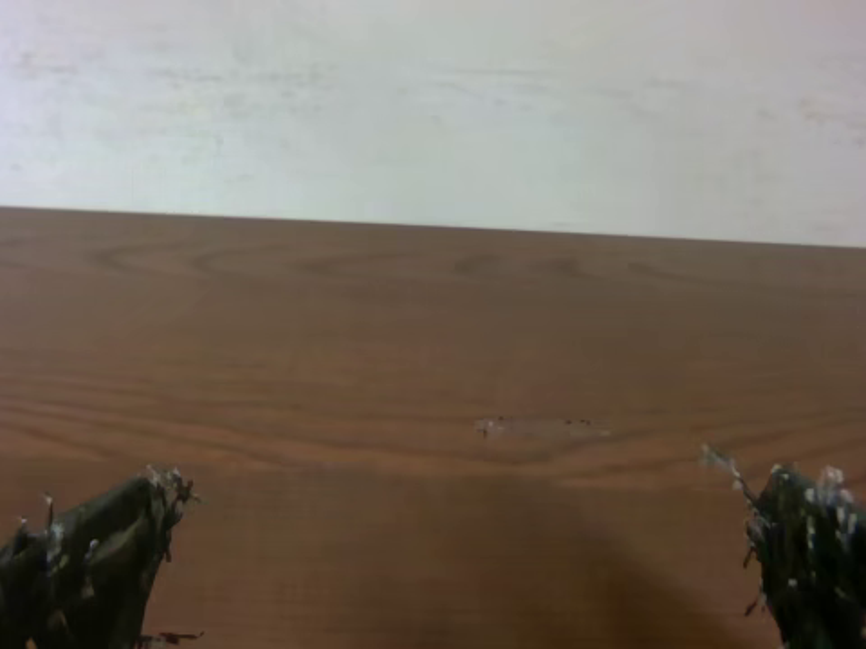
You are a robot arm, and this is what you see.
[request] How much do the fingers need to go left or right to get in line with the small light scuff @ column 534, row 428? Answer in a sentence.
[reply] The horizontal offset in the image from the tool tip to the small light scuff @ column 534, row 428 is 2.0 in right.
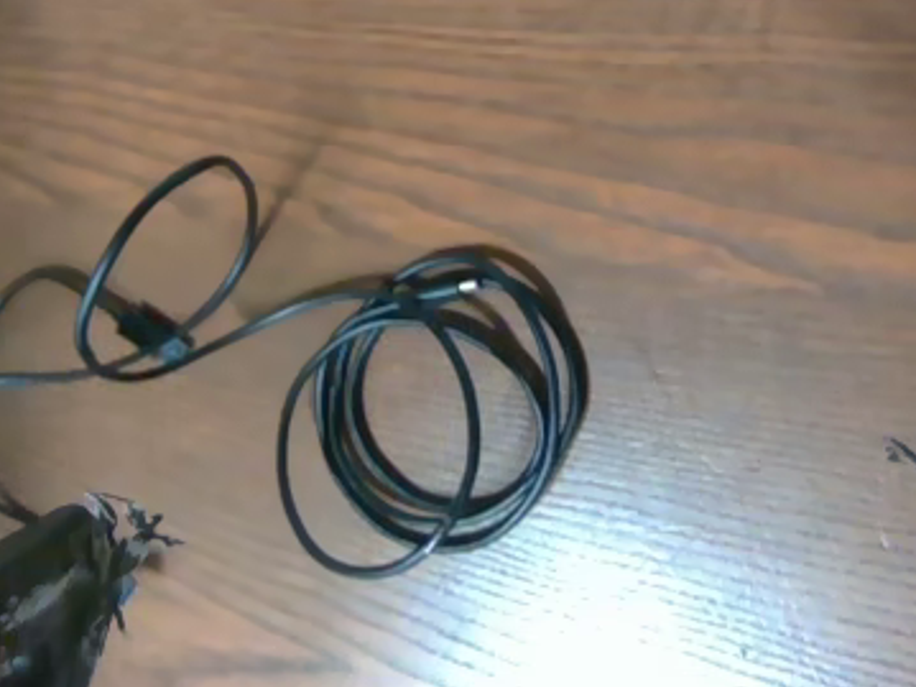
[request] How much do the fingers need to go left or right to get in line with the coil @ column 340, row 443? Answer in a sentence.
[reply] The horizontal offset in the image from the tool tip to the coil @ column 340, row 443 is 2.9 in left.
